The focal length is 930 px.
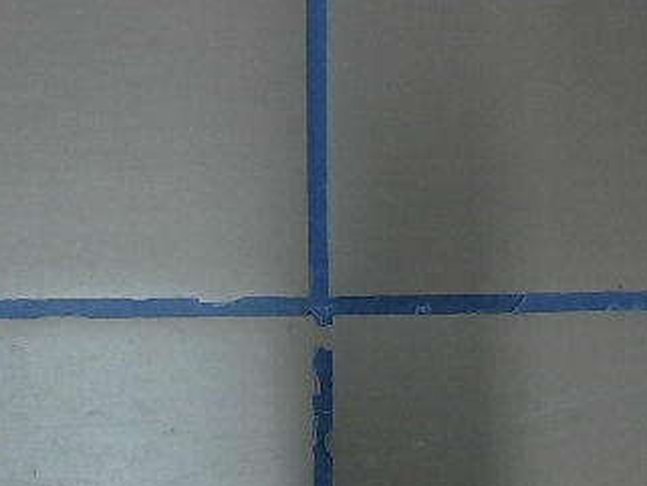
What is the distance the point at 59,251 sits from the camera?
18.56 inches

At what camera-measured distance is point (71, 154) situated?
0.470m

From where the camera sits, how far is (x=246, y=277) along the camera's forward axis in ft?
1.570

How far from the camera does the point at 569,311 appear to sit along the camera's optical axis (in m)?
0.491

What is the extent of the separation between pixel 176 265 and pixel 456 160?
152 millimetres

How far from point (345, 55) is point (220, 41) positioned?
6.3 centimetres

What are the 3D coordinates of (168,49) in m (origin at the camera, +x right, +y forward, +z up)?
(-0.077, 0.471, 0.096)

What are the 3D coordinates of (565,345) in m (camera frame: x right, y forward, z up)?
(0.126, 0.492, -0.054)

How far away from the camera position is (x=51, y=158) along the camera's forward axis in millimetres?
469

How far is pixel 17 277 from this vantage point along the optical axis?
18.52 inches

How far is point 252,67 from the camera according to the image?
475 millimetres

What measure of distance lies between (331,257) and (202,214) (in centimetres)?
6.9

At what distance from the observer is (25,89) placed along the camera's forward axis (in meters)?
0.467

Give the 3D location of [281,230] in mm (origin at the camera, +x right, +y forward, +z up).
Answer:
(-22, 479, 6)

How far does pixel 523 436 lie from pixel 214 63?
0.250m

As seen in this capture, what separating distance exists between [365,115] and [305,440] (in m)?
0.170

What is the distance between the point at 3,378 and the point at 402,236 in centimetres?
21.8

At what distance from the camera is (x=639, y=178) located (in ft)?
1.611
